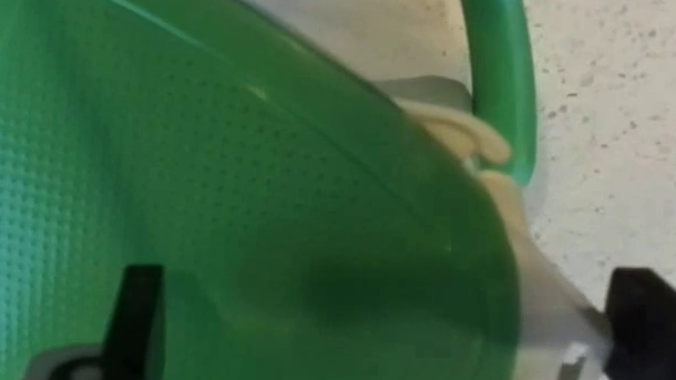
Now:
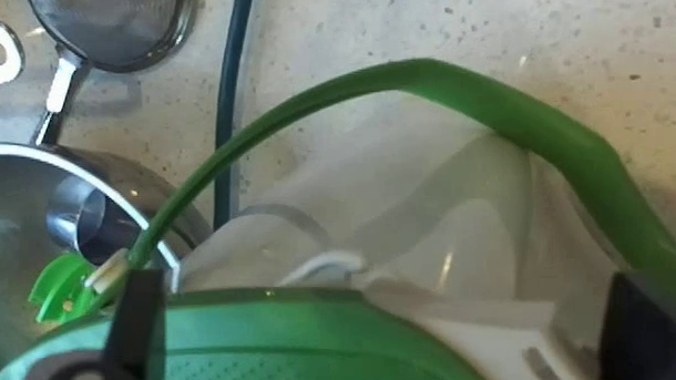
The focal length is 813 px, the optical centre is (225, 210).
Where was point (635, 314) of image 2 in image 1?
on the gripper
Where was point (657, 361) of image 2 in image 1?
on the gripper
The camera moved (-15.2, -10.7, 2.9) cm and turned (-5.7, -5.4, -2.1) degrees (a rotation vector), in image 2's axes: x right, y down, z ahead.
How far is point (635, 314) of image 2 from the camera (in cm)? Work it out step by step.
In image 1: it moves with the camera, so can't triangulate
Depth ≈ 14.5 cm
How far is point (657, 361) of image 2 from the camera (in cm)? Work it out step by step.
In image 1: it moves with the camera, so can't triangulate
Depth ≈ 13.8 cm
